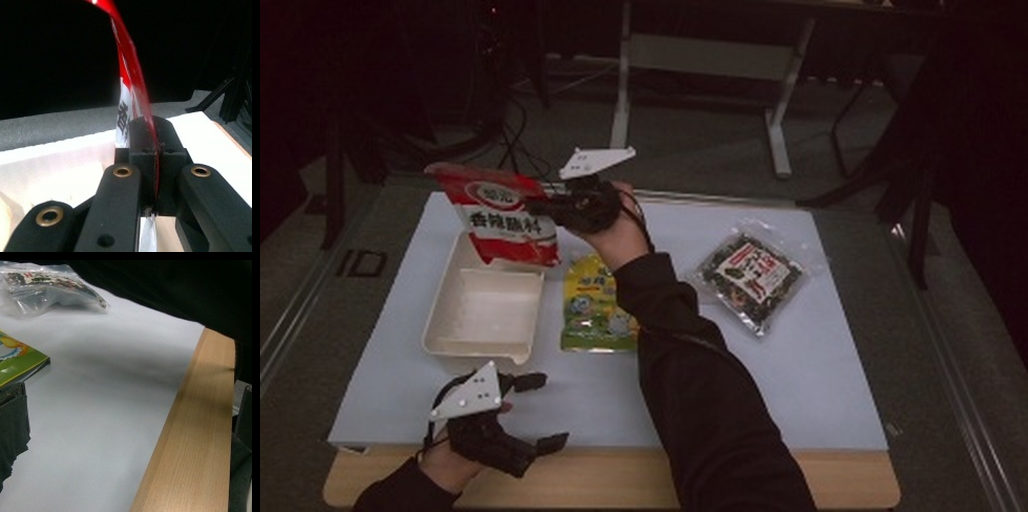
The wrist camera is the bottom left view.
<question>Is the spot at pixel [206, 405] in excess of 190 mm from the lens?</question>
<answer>yep</answer>
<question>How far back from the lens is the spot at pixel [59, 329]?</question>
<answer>~34.0 cm</answer>
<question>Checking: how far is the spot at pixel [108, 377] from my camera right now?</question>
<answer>~27.4 cm</answer>
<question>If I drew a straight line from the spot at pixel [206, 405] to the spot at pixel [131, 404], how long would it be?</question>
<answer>~11.6 cm</answer>
